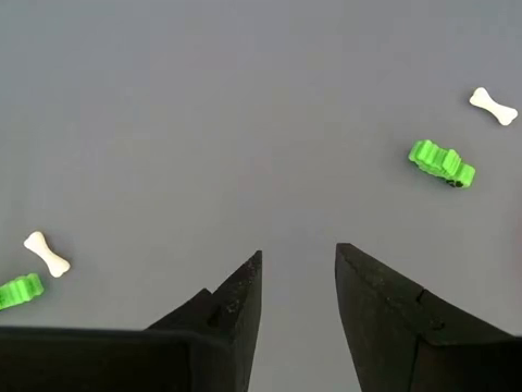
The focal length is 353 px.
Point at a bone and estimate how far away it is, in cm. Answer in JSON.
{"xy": [46, 253], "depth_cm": 17.3}
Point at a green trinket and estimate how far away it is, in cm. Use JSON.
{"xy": [441, 162], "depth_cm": 17.2}
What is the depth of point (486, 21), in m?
0.19
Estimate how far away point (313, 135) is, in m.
0.18
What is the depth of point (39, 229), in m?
0.18
